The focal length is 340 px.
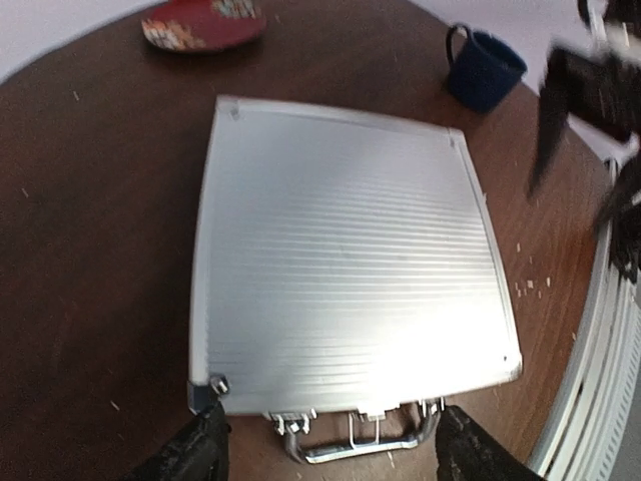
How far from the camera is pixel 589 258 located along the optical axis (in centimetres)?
35.3

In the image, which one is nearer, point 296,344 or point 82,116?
point 296,344

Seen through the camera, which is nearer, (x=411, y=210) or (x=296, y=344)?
(x=296, y=344)

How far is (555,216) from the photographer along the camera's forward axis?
1.189ft

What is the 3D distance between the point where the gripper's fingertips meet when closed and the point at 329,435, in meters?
0.133

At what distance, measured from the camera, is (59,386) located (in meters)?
0.168

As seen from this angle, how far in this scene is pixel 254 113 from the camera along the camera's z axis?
0.219 meters

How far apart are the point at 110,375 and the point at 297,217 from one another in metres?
0.165

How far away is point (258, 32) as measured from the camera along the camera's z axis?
33.8 centimetres

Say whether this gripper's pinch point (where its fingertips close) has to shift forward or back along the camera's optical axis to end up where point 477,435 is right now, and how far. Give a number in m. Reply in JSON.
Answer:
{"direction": "back", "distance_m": 0.022}

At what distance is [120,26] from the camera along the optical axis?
321mm

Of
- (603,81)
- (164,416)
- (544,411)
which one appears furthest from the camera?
(544,411)

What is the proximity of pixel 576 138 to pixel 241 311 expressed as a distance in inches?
25.04

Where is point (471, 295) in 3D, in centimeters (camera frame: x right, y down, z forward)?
(9.2, 2.9, 20.4)

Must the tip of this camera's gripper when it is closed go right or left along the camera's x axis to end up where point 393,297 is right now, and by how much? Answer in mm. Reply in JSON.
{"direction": "right", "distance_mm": 35}

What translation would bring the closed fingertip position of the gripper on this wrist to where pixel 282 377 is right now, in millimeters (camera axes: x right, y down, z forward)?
(-24, 9, 63)

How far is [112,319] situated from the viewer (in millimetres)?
198

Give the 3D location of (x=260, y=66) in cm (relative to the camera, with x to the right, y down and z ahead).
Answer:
(-7.7, -20.7, 33.5)

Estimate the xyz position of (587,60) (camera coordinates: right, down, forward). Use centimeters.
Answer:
(15.1, -11.1, 13.5)

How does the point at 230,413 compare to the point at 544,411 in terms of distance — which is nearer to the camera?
the point at 230,413

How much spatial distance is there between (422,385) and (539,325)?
0.196 meters

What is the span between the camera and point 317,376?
6.32 inches

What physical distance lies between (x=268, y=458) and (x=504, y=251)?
28.4 centimetres

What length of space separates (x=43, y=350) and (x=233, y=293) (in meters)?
0.162

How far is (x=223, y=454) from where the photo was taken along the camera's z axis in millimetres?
88

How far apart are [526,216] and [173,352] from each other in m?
0.376

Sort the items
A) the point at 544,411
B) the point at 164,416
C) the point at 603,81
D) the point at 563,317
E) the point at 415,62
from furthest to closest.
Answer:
1. the point at 415,62
2. the point at 563,317
3. the point at 544,411
4. the point at 164,416
5. the point at 603,81
